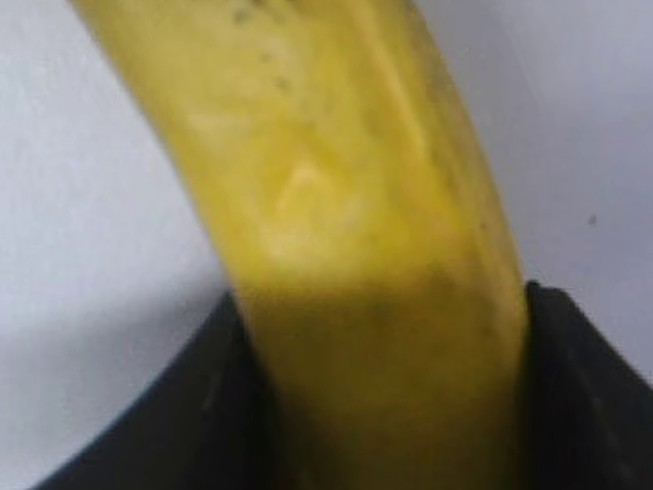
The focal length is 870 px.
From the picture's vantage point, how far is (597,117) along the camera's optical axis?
0.13m

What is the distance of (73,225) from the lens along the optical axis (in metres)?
0.13

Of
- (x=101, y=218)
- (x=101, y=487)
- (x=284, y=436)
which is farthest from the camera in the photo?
(x=101, y=218)

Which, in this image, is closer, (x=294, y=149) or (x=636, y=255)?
(x=294, y=149)

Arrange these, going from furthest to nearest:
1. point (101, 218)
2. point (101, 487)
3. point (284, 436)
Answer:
point (101, 218)
point (284, 436)
point (101, 487)

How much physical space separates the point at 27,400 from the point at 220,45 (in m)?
0.07

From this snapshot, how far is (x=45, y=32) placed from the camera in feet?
0.39

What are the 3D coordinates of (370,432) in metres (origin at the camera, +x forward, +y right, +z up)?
(0.094, 0.005, -0.020)

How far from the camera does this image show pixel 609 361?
0.311 feet

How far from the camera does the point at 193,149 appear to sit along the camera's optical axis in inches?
3.46

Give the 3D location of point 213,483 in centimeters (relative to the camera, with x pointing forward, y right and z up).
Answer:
(8.6, -1.0, -2.2)

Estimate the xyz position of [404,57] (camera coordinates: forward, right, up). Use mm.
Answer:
(85, 8, 19)

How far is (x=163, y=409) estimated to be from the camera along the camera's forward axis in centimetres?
9.0

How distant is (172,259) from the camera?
12.9 centimetres

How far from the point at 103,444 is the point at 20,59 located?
60 mm

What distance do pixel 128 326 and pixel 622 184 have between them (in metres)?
0.08

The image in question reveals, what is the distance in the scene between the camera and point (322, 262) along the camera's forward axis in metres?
0.09

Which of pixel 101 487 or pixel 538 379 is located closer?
pixel 101 487

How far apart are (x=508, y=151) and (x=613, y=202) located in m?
0.02

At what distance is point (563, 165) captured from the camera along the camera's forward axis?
0.13 m

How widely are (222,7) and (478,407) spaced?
0.05 metres

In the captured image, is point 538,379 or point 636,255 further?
point 636,255

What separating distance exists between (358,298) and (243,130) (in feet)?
0.07
